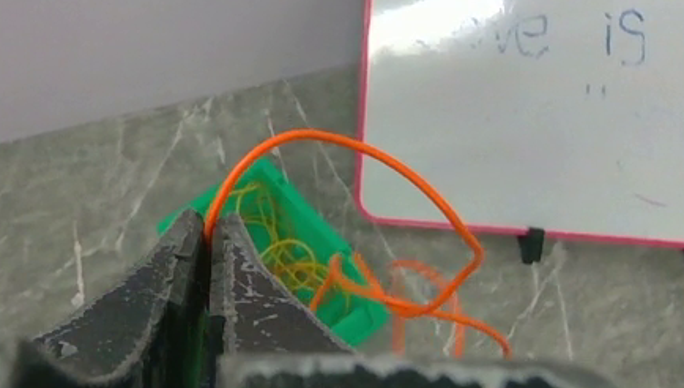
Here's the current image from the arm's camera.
Estimate how far pixel (92, 185) lies from pixel (640, 7) in the physical scene.
Answer:
Straight line: 550mm.
I'm wondering how far pixel (617, 98) is from pixel (426, 302).
Answer:
Approximately 251mm.
What's the spatial distance between pixel (0, 142) and pixel (591, 246)?
Answer:
About 625mm, straight-line.
